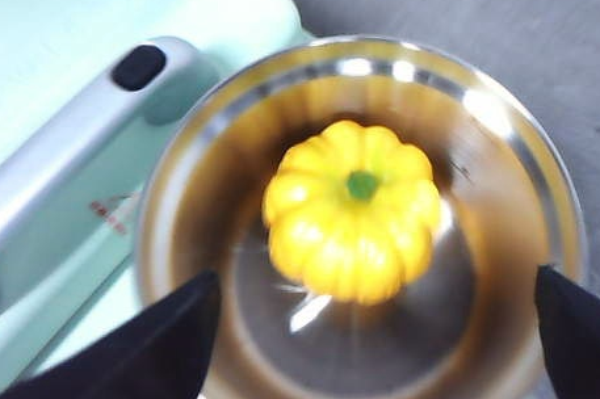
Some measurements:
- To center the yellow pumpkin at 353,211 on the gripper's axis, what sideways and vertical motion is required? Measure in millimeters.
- Left by 10 millimeters and down by 41 millimeters.
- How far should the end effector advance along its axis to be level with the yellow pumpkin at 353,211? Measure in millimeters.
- Around 114 millimeters.
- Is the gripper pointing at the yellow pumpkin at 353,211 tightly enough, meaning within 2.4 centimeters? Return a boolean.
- False
